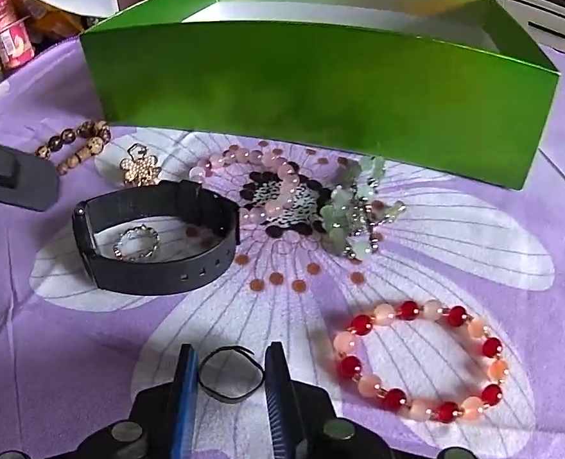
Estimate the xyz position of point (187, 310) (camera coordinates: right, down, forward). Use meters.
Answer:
(-0.036, 0.031, 0.148)

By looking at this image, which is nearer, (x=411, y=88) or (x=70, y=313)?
(x=70, y=313)

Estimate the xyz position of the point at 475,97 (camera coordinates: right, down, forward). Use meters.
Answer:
(0.096, -0.065, 0.170)

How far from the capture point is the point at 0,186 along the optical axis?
102 mm

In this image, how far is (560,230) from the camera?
0.176 metres

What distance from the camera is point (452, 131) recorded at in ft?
0.616

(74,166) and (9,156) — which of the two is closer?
(9,156)

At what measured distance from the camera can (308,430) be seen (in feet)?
0.265

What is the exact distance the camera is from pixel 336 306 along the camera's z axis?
14.9cm

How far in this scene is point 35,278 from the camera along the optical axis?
6.26 inches

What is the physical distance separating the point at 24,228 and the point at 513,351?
243mm

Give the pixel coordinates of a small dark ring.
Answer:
(231,373)

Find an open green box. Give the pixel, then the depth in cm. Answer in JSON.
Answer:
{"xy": [318, 88], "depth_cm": 19.6}

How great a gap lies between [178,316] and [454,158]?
16.0cm

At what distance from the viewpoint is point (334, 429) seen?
0.077m

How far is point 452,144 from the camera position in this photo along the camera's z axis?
19.2 cm

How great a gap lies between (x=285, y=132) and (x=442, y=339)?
5.58 inches

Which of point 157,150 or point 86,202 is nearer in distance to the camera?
point 86,202

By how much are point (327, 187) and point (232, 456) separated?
13.5 cm
